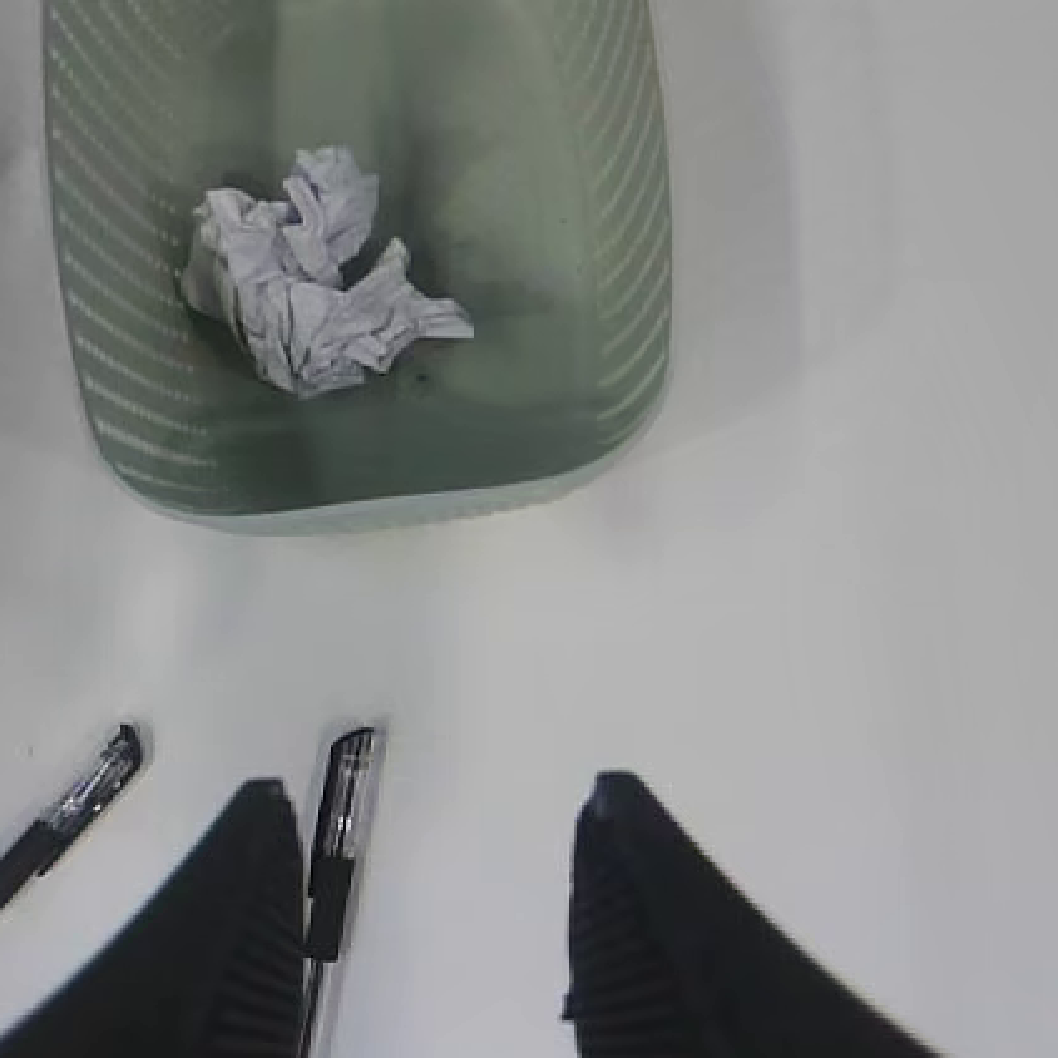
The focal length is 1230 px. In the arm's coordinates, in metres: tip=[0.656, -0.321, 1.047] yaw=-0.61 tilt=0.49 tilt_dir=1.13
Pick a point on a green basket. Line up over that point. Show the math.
Green basket: pixel (510, 126)
Going straight down, the gripper lands at: (486, 682)
Offset right in the picture ≈ 0.008 m
Offset up in the picture ≈ 0.177 m
Picture right, in the arm's axes = (cos(yaw), sin(yaw)) = (cos(-0.61), sin(-0.61)) = (0.820, -0.573)
Picture up, in the arm's axes = (-sin(yaw), cos(yaw)) = (0.573, 0.820)
Move = offset right · picture right + offset up · picture up = 0.008 · (0.820, -0.573) + 0.177 · (0.573, 0.820) = (0.108, 0.141) m
New position = tip + move = (0.656, -0.321) + (0.108, 0.141) = (0.764, -0.180) m
Distance to move = √(0.108² + 0.141²) = 0.178 m
Lined up to begin with (within 0.02 m)? 0.178 ≥ 0.02, so no
